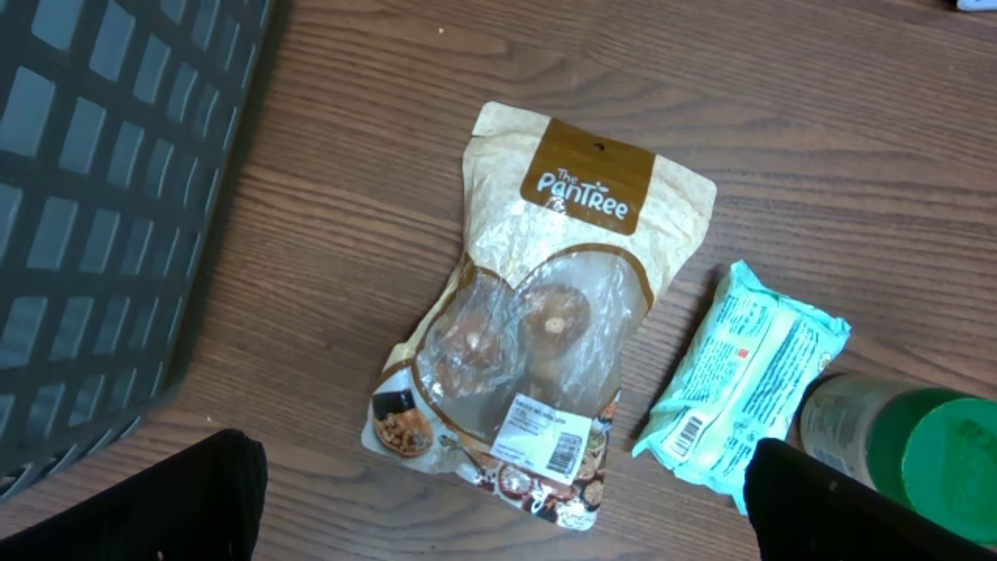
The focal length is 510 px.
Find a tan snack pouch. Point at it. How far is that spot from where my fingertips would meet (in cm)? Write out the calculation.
Where the fingertips would meet: at (495, 461), depth: about 9.5 cm
Tan snack pouch: at (493, 407), depth: about 28.2 cm
Ahead = object depth - fingertip depth = 28.2 - 9.5 = 18.7 cm
Right of the fingertips: about -0.3 cm
Down from the fingertips: about 3.6 cm
Straight-line distance = sqrt(ahead^2 + right^2 + down^2) = sqrt(18.7^2 + (-0.3)^2 + 3.6^2) = 19.0 cm
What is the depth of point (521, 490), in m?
0.284
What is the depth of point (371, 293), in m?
0.317
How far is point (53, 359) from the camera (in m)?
0.189
